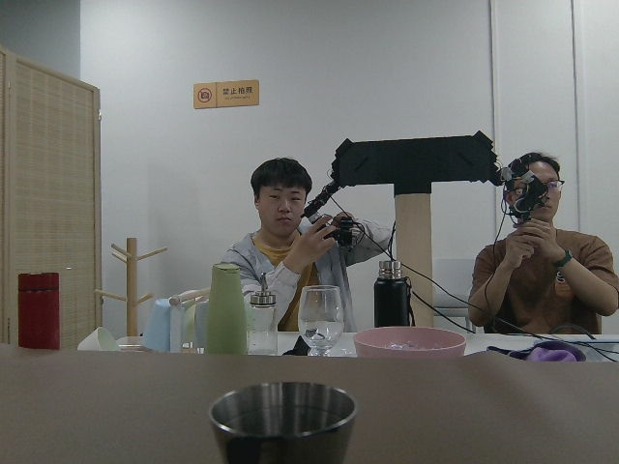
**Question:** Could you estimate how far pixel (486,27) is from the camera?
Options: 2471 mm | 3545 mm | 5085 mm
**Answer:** 2471 mm

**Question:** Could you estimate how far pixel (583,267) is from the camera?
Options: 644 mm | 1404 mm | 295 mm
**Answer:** 1404 mm

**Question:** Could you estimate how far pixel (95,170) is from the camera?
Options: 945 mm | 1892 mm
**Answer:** 1892 mm

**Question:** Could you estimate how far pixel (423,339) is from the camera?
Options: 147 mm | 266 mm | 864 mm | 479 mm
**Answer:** 864 mm

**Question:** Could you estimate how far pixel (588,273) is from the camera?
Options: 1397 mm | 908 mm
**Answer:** 1397 mm

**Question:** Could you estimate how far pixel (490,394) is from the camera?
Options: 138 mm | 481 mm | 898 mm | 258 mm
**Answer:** 481 mm

